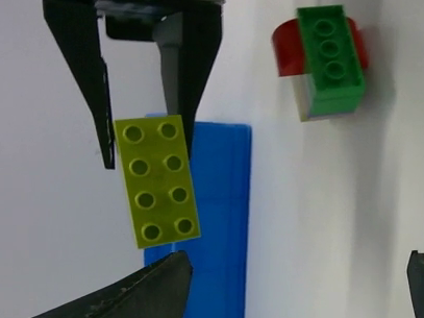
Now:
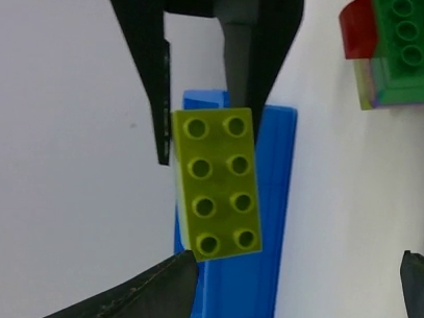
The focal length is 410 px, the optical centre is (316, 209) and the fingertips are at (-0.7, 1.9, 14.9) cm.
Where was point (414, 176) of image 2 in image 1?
[351, 179]
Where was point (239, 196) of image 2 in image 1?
[175, 189]
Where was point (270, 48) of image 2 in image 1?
[195, 65]
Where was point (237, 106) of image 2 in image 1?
[169, 114]
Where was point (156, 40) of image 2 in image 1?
[95, 61]
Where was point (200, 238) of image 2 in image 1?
[144, 227]
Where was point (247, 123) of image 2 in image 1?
[178, 127]
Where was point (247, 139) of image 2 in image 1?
[179, 140]
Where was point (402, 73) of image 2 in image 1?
[327, 86]
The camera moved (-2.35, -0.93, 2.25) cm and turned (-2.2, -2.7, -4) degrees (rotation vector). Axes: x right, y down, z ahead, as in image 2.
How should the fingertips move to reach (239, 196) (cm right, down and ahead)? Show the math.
Match in image 1: (175, 189)
Lens distortion: small
Corrected for the turn = (175, 189) rotated by (2.2, 2.7, 4) degrees = (198, 165)
Shift in x = 198 - 239 = -41 px
Pixels from centre = 198 - 316 = -118 px
Depth = (focal length · move right - pixels from centre · move ahead) / shift = (410 · (-2.35) - (-118) · 2.25) / (-41) = (-963.5 - (-265.5)) / (-41) = -698 / (-41) = 17.0 cm
Right of the camera = (x - centre x) · depth / focal length = (239 - 316) · 17.0 / 410 = -3.2 cm
Down from the camera = (y - centre y) · depth / focal length = (196 - 209) · 17.0 / 410 = -0.5 cm
From the fingertips = (right, down, depth) - fingertips = (-3.2, -0.5, 17.0) - (-0.7, 1.9, 14.9) = (-2.5, -2.4, 2.1) cm
Between the fingers? no
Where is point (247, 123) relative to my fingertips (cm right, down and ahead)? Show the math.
Match in image 1: (178, 127)
Lens distortion: small
Corrected for the turn = (178, 127) rotated by (2.2, 2.7, 4) degrees = (205, 103)
Shift in x = 205 - 247 = -42 px
Pixels from centre = 205 - 316 = -111 px
Depth = (focal length · move right - pixels from centre · move ahead) / shift = (410 · (-2.35) - (-111) · 2.25) / (-42) = (-963.5 - (-249.75)) / (-42) = -713.75 / (-42) = 17.0 cm
Right of the camera = (x - centre x) · depth / focal length = (247 - 316) · 17.0 / 410 = -2.9 cm
Down from the camera = (y - centre y) · depth / focal length = (123 - 209) · 17.0 / 410 = -3.6 cm
From the fingertips = (right, down, depth) - fingertips = (-2.9, -3.6, 17.0) - (-0.7, 1.9, 14.9) = (-2.2, -5.5, 2.1) cm
Between the fingers? no
